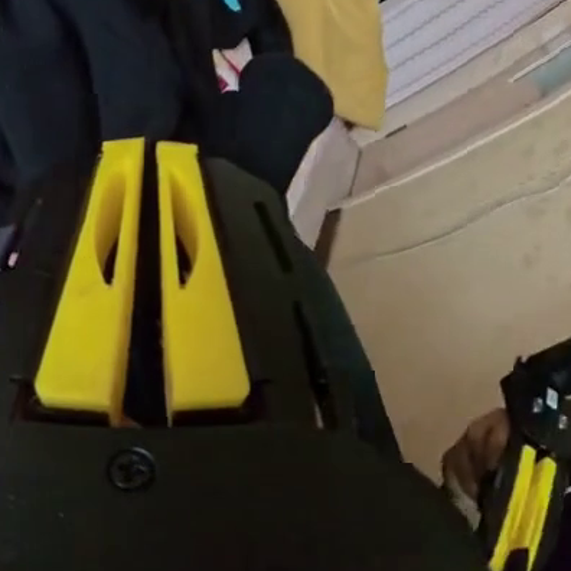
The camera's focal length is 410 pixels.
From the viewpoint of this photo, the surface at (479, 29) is 2.13 m away.
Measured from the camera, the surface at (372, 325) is 1.37 m away.
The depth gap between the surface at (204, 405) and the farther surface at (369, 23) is 0.59 m.
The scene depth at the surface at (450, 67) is 2.35 m.
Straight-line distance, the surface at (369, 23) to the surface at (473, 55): 2.12 m.
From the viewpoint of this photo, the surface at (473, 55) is 2.26 m away.
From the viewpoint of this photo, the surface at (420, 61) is 2.36 m away.
